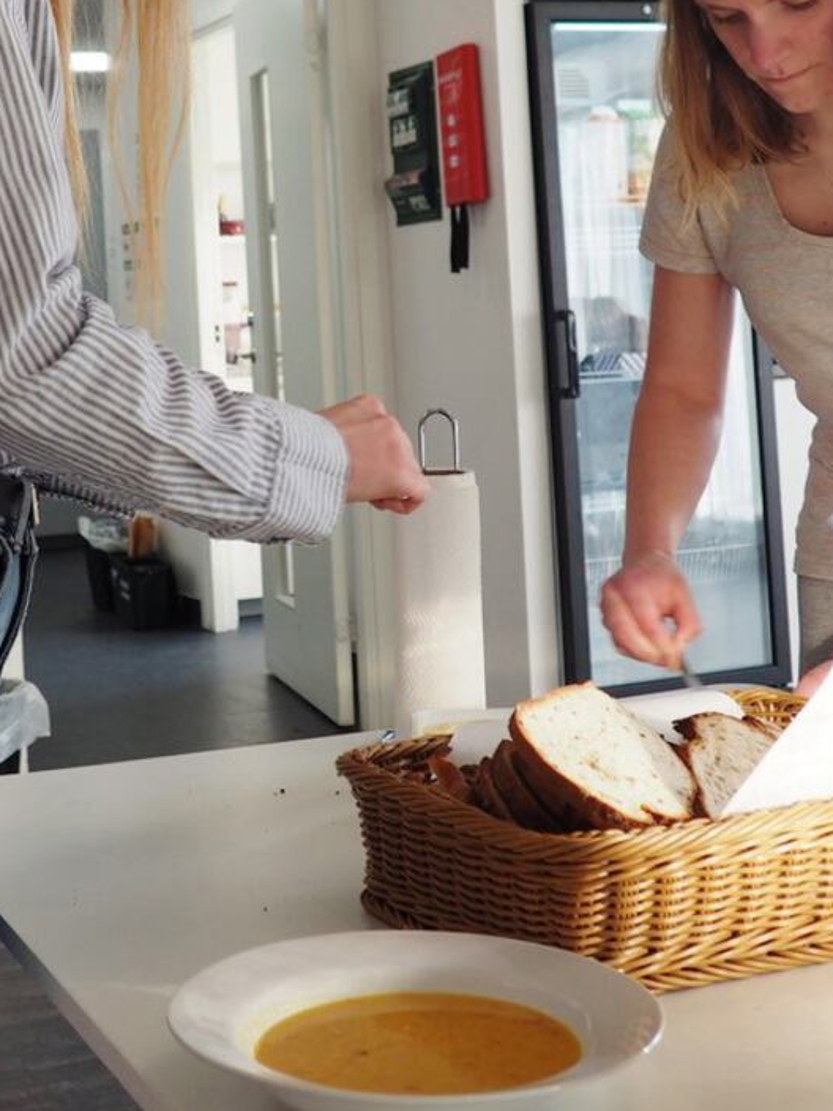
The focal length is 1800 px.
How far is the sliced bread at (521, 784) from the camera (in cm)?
96.2
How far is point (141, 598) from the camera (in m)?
6.699
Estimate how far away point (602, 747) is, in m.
0.954
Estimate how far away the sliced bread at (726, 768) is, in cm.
100.5
